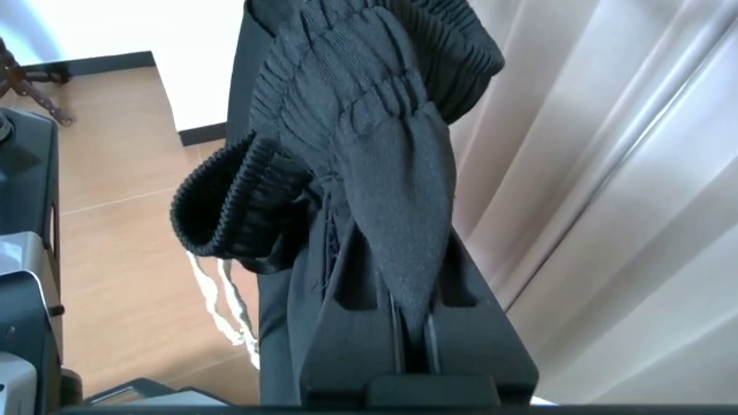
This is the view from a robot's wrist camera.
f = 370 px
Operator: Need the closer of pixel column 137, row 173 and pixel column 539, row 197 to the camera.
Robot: pixel column 539, row 197
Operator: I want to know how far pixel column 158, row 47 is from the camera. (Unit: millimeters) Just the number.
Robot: 1466
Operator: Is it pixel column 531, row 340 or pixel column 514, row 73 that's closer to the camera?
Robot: pixel column 514, row 73
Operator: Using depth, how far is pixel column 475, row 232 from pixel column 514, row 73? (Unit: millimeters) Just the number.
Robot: 509
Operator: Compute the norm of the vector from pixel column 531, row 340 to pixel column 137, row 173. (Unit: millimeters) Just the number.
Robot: 1686
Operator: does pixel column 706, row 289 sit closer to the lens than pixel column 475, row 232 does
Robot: yes
